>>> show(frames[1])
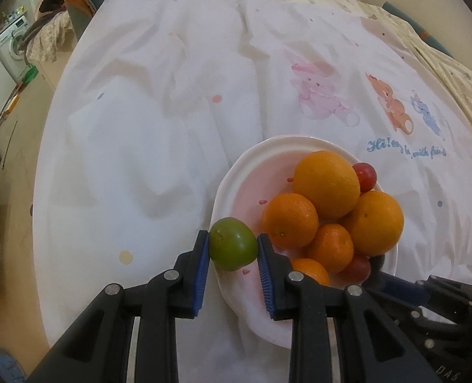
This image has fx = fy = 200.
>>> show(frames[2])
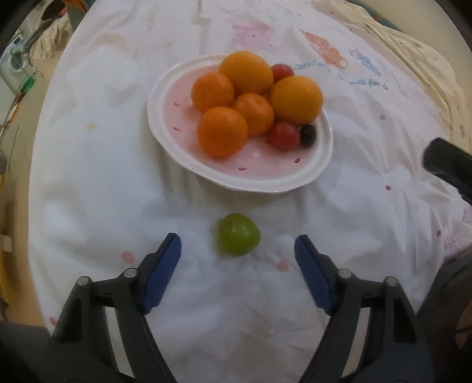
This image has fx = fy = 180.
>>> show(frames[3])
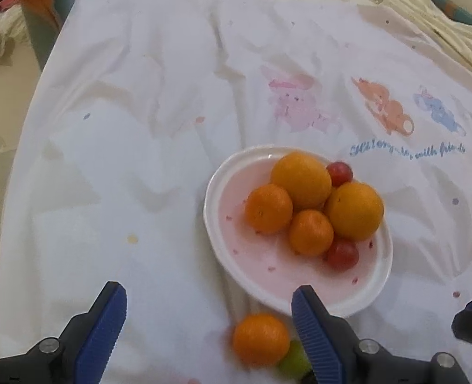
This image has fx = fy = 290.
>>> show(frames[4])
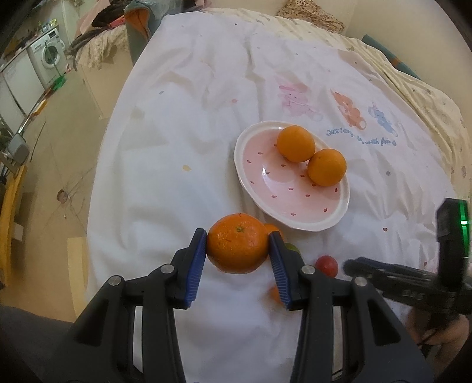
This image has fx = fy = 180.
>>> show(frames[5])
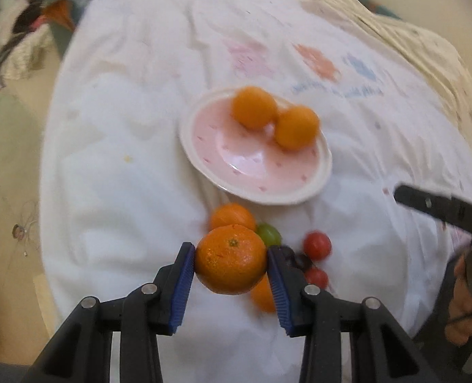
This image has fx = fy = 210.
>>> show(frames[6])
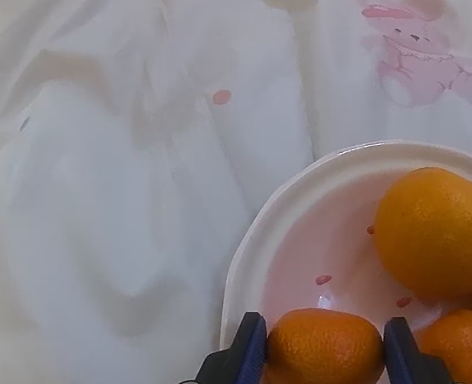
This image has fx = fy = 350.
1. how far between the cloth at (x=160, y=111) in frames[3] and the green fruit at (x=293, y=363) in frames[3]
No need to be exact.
Looks like 31 centimeters.
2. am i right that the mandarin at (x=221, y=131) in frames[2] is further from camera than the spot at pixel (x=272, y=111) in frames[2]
no
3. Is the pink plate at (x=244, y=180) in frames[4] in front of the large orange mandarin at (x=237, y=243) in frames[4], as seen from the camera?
no
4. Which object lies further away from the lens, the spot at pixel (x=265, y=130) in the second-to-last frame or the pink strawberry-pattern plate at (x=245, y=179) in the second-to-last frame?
I think the spot at pixel (x=265, y=130) in the second-to-last frame.
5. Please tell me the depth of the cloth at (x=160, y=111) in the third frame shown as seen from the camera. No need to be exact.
Roughly 34 centimeters from the viewpoint.
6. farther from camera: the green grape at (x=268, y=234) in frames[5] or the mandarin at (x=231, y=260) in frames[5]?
The green grape sits farther back.
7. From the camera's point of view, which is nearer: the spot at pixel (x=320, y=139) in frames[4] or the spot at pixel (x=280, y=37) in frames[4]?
The spot at pixel (x=320, y=139) in frames[4] is closer to the camera.
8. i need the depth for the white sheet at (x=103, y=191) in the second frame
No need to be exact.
About 12 centimeters.
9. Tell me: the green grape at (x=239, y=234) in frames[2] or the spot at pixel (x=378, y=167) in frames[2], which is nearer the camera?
Should be the green grape at (x=239, y=234) in frames[2].
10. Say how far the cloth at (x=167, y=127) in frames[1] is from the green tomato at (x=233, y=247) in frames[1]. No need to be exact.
The distance is about 13 centimeters.
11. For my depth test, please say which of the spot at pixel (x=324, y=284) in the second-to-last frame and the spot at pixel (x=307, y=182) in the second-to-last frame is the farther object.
The spot at pixel (x=307, y=182) in the second-to-last frame is further.
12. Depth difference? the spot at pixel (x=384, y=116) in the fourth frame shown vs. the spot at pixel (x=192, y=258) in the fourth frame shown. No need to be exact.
33 centimeters more distance.
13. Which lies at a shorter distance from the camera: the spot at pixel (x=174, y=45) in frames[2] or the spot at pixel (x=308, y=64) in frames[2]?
The spot at pixel (x=174, y=45) in frames[2] is nearer the lens.
